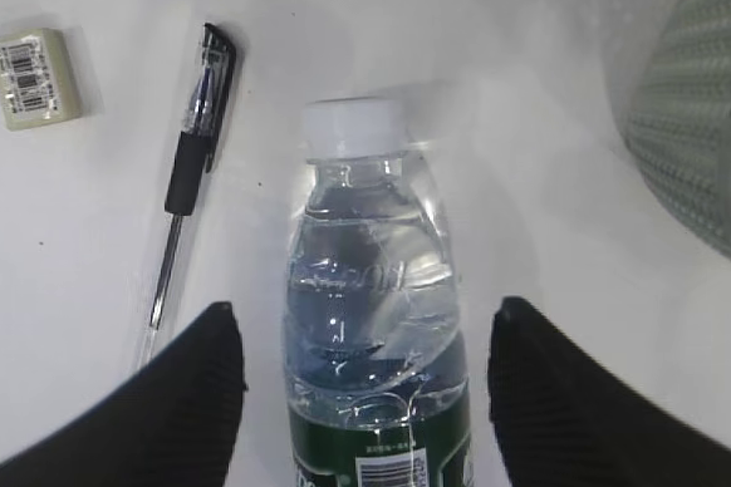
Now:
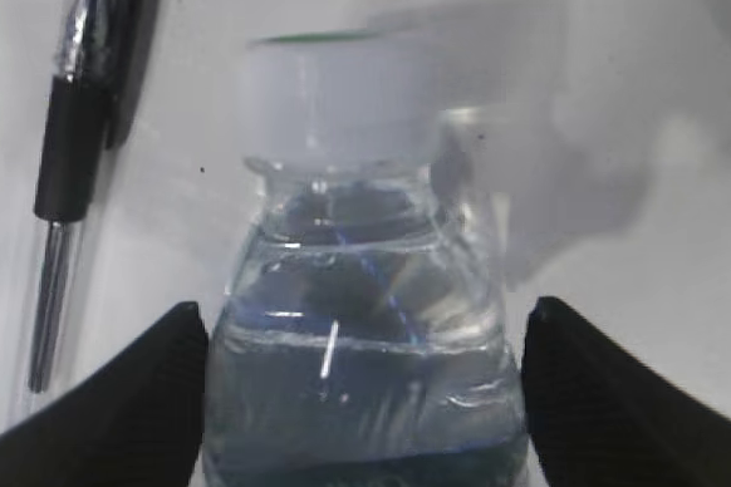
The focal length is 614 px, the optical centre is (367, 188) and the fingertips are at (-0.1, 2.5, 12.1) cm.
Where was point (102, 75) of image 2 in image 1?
[208, 129]
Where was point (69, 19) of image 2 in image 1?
[192, 100]
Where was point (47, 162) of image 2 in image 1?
[173, 179]
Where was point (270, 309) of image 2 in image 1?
[317, 260]
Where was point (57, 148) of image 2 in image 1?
[179, 172]
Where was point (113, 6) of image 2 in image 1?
[215, 93]
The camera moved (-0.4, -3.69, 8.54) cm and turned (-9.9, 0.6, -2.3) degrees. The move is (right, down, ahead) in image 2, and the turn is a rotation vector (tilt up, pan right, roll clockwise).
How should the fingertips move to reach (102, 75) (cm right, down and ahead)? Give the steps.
Match in image 1: (208, 129)
Lens distortion: small
Corrected for the turn = (208, 129) rotated by (9.9, -0.6, 2.3) degrees = (200, 12)
Shift in x = 200 − 102 = 98 px
Pixels from centre = 200 − 367 = -167 px
Depth = (focal length × move right − pixels from centre × move ahead) ÷ shift = (614 × (-0.4) − (-167) × 8.54) ÷ 98 = (-245.6 − (-1426.18)) ÷ 98 = 1180.58 ÷ 98 = 12.0 cm
Right of the camera = (x − centre x) × depth ÷ focal length = (102 − 367) × 12.0 ÷ 614 = -5.2 cm
Down from the camera = (y − centre y) × depth ÷ focal length = (75 − 188) × 12.0 ÷ 614 = -2.2 cm
From the fingertips = (right, down, depth) − fingertips = (-5.2, -2.2, 12.0) − (-0.1, 2.5, 12.1) = (-5.1, -4.7, -0.1) cm
Between the fingers? no
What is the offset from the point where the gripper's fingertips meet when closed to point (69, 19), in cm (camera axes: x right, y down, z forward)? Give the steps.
Match in image 1: (192, 100)
Lens distortion: small
Corrected for the turn = (192, 100) rotated by (9.9, -0.6, 2.3) degrees = (183, -20)
Shift in x = 183 − 69 = 114 px
Pixels from centre = 183 − 367 = -184 px
Depth = (focal length × move right − pixels from centre × move ahead) ÷ shift = (614 × (-0.4) − (-184) × 8.54) ÷ 114 = (-245.6 − (-1571.36)) ÷ 114 = 1325.76 ÷ 114 = 11.6 cm
Right of the camera = (x − centre x) × depth ÷ focal length = (69 − 367) × 11.6 ÷ 614 = -5.6 cm
Down from the camera = (y − centre y) × depth ÷ focal length = (19 − 188) × 11.6 ÷ 614 = -3.2 cm
From the fingertips = (right, down, depth) − fingertips = (-5.6, -3.2, 11.6) − (-0.1, 2.5, 12.1) = (-5.5, -5.7, -0.5) cm
Between the fingers? no
